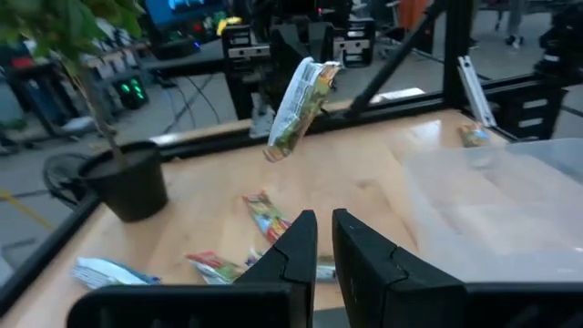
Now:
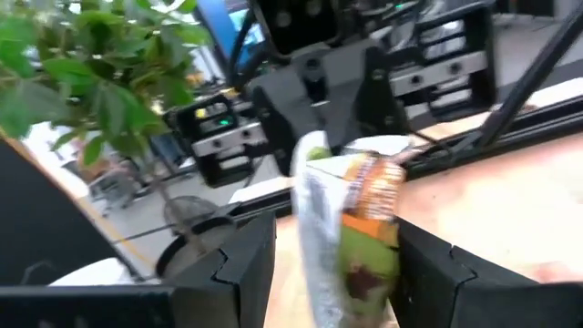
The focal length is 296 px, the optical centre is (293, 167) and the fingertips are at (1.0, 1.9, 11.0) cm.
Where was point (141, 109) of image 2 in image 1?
[93, 23]
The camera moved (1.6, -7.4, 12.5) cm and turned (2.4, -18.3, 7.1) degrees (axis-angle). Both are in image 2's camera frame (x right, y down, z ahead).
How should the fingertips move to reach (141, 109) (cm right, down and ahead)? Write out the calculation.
In image 1: (93, 23)
Lens distortion: small
Without the rotation = (93, 23) rotated by (-2.4, 18.3, -7.1) degrees = (199, 74)
Disparity in x = 199 - 141 = 58 px
Pixels from centre = 199 - 293 = -94 px
Depth = (focal length · move right - pixels from centre · move ahead) / disparity = (296 · 1.6 - (-94) · 12.5) / 58 = (473.6 - (-1175)) / 58 = 1648.6 / 58 = 28.4 cm
Right of the camera = (x - centre x) · depth / focal length = (141 - 293) · 28.4 / 296 = -14.6 cm
Down from the camera = (y - centre y) · depth / focal length = (109 - 167) · 28.4 / 296 = -5.6 cm
From the fingertips = (right, down, depth) - fingertips = (-14.6, -5.6, 28.4) - (1.0, 1.9, 11.0) = (-15.6, -7.5, 17.4) cm
Would closing now pinch that exact spot? no
